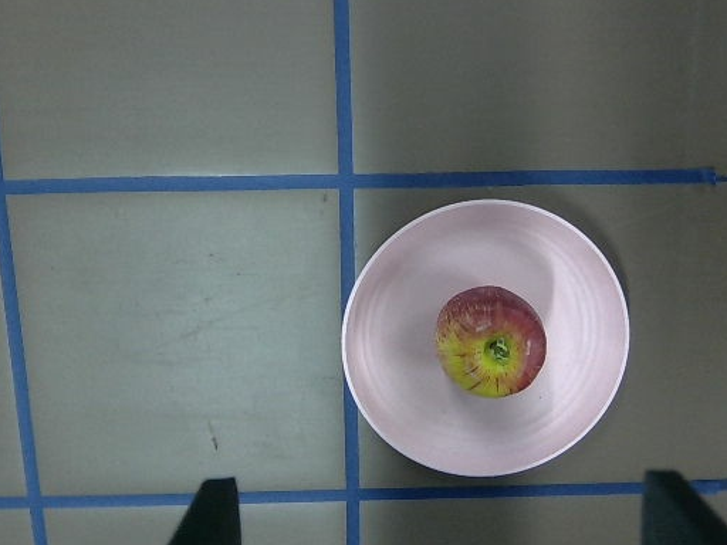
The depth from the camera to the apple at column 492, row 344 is 16.1 in.
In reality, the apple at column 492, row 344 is 2.7 in wide.
